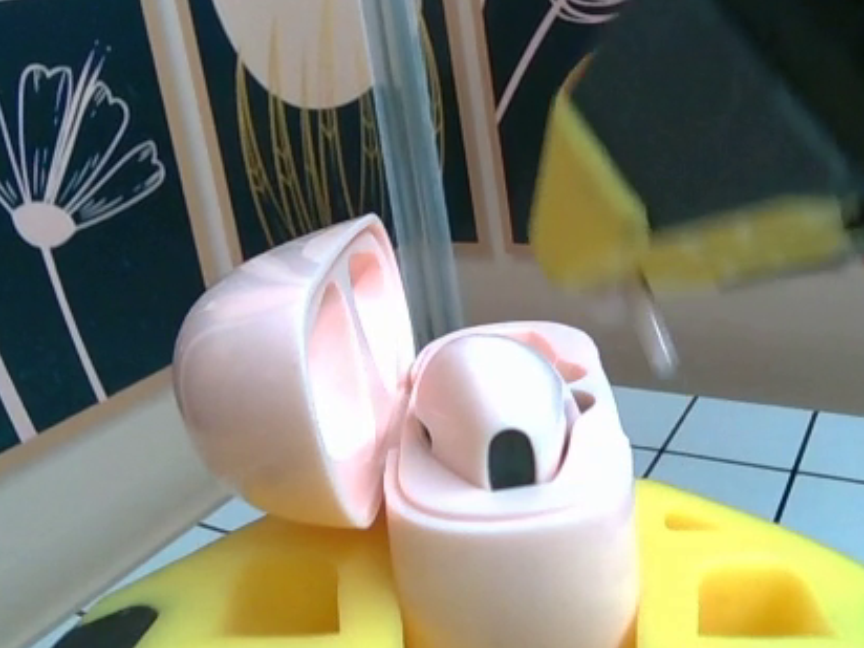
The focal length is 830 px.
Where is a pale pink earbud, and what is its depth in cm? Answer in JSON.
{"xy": [487, 401], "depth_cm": 6.7}
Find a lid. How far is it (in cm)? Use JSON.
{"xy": [292, 357], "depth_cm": 6.7}
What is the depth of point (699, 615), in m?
0.068
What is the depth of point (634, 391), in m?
0.748
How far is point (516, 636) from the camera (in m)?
0.062
